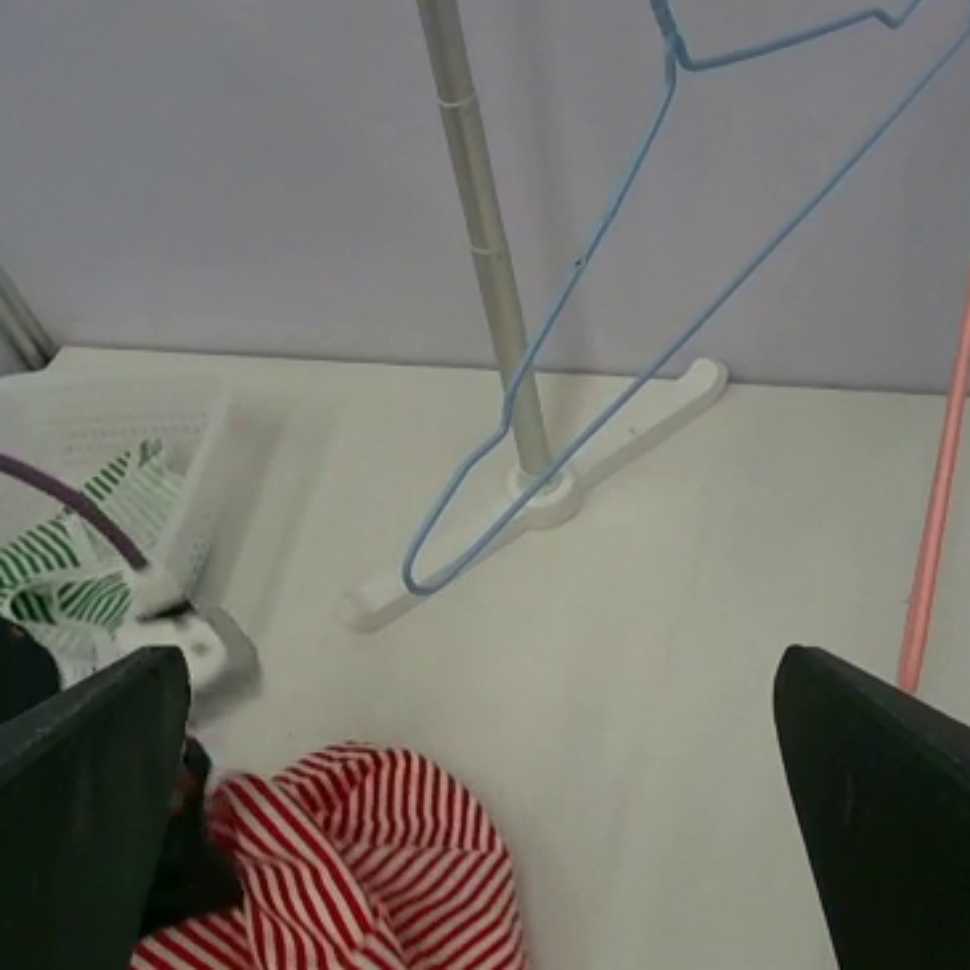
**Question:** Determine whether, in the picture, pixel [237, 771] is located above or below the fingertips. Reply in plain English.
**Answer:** Pixel [237, 771] appears below the fingertips in the picture.

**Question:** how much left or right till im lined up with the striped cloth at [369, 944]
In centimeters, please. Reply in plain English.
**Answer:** 5.5 cm left, more or less.

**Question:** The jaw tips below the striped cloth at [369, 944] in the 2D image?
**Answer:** No.

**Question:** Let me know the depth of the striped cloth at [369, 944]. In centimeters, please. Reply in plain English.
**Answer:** Estimated at 49.4 cm.

